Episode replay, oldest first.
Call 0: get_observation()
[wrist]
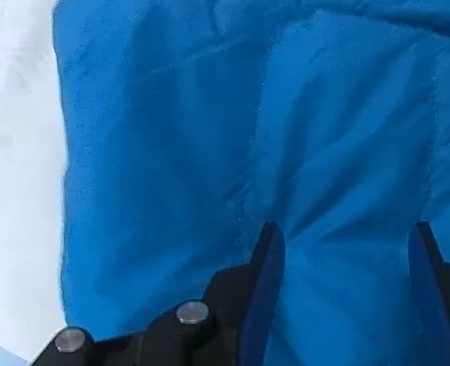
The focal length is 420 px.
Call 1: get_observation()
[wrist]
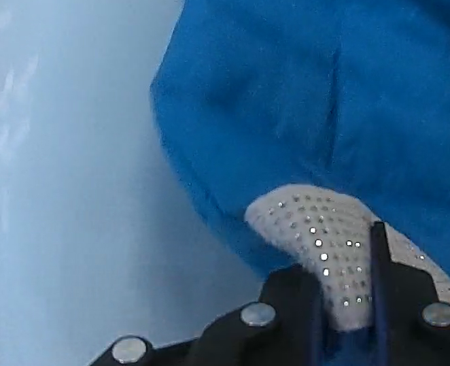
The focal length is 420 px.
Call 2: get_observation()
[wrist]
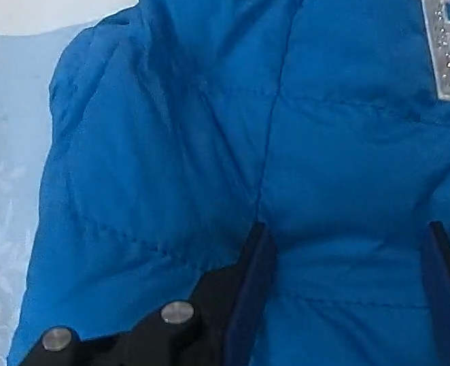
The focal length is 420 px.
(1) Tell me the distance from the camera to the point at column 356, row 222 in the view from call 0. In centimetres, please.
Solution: 13.0 cm or so.
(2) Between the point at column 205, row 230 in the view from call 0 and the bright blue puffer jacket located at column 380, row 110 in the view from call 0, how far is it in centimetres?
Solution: Around 7.2 cm.
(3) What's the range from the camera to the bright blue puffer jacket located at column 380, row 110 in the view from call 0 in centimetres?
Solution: It's roughly 13.6 cm from the lens.
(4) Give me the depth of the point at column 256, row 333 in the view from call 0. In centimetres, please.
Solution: Close to 8.6 cm.
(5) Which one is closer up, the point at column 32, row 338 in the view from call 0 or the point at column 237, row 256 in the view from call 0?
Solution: The nearer one is the point at column 237, row 256 in the view from call 0.
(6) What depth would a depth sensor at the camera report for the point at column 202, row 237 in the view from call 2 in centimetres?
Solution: 12.1 cm from the camera.
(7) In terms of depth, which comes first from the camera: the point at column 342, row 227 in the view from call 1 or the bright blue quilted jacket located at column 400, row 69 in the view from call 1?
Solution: That's the point at column 342, row 227 in the view from call 1.
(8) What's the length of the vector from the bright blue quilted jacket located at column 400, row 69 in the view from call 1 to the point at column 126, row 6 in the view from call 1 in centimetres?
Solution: The distance is about 17.8 cm.
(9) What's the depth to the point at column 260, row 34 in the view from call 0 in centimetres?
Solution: Around 14.8 cm.
